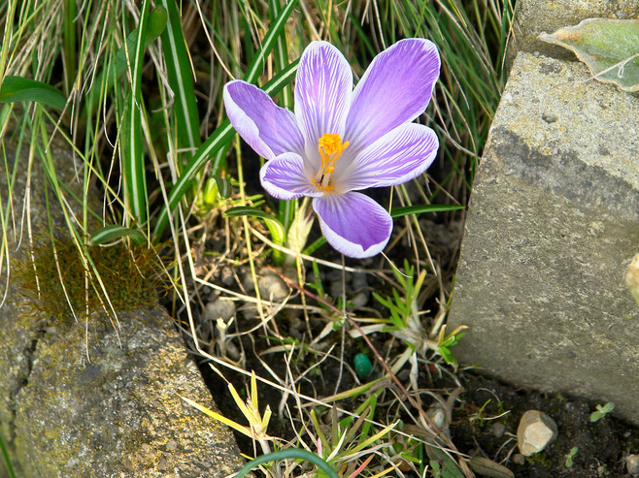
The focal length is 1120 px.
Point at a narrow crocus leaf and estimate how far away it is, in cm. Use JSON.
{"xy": [176, 56], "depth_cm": 37.5}
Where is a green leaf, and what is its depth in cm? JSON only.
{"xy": [269, 88], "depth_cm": 36.4}
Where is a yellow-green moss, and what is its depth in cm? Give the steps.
Location: (89, 278)
Endpoints: (14, 280), (169, 274)
Size in pixels = √((169 − 14)² + (280 − 274)²) = 155 px
Real size ≈ 5.4 cm
Depth = focal length × real size / size in pixels = 1120 × 5.4 / 155 = 39.0 cm
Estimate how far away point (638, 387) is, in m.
0.38
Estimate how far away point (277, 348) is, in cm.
39.9
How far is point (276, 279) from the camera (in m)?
0.41
